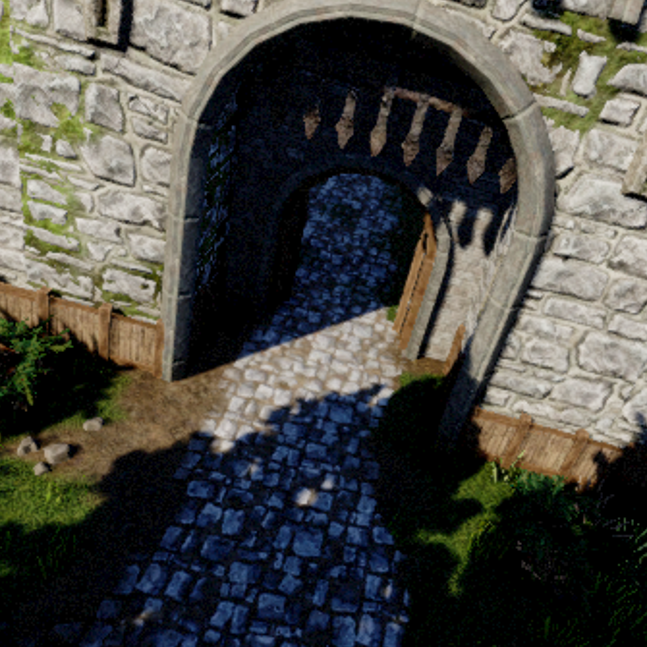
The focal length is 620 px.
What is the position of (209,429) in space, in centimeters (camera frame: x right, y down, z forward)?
(-177, 170, 1030)

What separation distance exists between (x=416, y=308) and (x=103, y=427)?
6.15m

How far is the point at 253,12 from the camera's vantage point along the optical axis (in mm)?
7833

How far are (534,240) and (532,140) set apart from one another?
4.67 feet

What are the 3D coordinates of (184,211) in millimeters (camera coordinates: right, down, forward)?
(-1963, -1638, 9246)

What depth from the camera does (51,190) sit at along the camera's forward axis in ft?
32.1

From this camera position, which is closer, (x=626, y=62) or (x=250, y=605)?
(x=626, y=62)

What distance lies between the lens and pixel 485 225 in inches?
444

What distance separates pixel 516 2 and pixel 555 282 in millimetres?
3883

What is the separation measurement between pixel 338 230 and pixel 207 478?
8.94 m

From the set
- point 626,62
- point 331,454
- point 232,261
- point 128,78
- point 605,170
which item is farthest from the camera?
point 232,261

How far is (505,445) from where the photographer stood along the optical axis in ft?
34.5

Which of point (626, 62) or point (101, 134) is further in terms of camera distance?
point (101, 134)

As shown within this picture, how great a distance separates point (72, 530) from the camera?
846 centimetres

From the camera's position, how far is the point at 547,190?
8.02 metres

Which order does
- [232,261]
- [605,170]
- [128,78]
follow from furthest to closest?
[232,261]
[128,78]
[605,170]

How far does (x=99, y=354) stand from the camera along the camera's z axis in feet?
36.2

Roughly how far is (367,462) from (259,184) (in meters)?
5.49

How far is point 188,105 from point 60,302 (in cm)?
422

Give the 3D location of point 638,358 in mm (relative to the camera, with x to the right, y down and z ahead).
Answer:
(5003, 548, 9272)

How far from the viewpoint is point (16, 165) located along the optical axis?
9.71 metres

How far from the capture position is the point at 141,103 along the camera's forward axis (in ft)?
28.7

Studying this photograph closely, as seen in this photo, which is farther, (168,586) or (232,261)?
(232,261)
